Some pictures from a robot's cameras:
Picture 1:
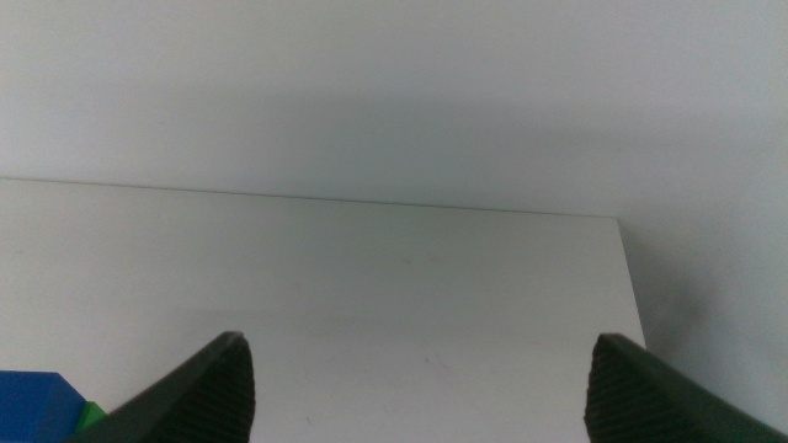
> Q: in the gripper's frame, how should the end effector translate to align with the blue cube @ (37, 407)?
257 millimeters to the left and 187 millimeters down should do it.
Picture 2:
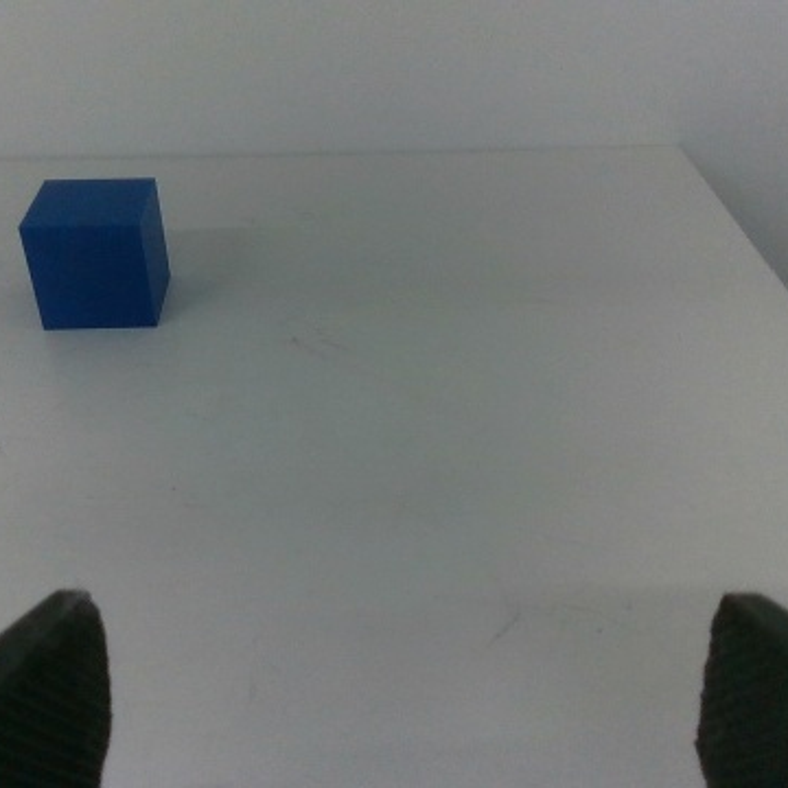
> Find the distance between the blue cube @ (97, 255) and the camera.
I'd estimate 432 millimeters.
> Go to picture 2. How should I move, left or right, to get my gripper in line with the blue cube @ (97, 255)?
The blue cube @ (97, 255)? left.
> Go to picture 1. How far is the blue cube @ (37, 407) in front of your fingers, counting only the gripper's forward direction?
Roughly 220 millimeters.
